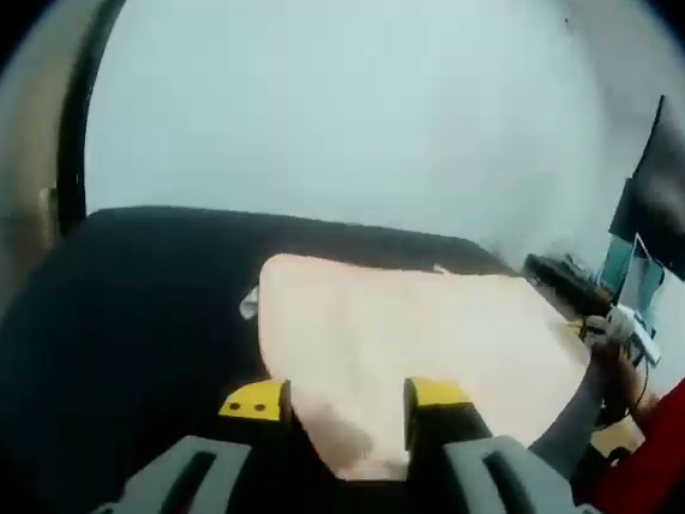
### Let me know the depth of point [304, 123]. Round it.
50 centimetres

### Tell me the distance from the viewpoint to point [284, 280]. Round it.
27 centimetres

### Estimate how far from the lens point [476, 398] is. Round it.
20 centimetres

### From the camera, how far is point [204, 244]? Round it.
32 centimetres

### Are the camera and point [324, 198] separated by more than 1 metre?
no

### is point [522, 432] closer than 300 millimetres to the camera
yes

